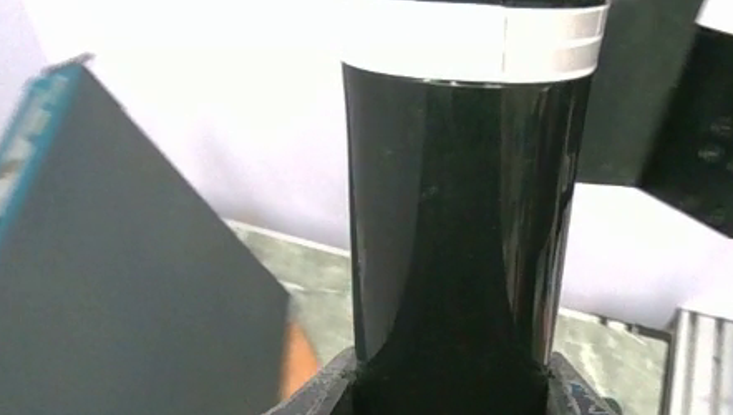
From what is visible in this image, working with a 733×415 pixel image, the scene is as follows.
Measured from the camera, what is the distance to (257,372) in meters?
0.63

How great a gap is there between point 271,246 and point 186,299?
253 mm

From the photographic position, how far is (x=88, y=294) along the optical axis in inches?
18.91

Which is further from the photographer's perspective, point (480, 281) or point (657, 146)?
point (657, 146)

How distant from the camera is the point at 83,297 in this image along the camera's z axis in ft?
1.56

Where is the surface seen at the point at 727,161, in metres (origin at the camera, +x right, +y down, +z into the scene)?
(0.095, -0.013, 0.179)

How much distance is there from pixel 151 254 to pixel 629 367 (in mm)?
463

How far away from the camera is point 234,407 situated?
0.58 metres

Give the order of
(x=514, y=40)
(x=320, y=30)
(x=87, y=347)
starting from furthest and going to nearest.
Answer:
(x=320, y=30) > (x=87, y=347) > (x=514, y=40)

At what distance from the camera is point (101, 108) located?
0.56 meters

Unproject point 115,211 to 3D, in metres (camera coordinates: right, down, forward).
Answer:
(-0.170, 0.005, 0.530)

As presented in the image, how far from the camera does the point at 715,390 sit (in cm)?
66.5

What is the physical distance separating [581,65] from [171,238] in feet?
1.72

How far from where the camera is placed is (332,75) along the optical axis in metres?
0.71

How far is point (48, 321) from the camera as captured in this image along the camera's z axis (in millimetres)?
443

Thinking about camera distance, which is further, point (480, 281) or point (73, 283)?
point (73, 283)

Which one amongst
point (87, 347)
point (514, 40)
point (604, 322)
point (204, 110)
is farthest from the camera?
point (204, 110)

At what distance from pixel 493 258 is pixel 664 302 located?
725mm

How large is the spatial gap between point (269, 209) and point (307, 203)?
5.7cm

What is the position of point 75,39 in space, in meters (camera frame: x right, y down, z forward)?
(-0.287, -0.167, 0.799)

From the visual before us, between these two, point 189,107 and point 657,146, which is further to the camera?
point 189,107

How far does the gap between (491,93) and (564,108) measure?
11mm

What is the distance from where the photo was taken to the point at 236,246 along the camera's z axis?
670 mm
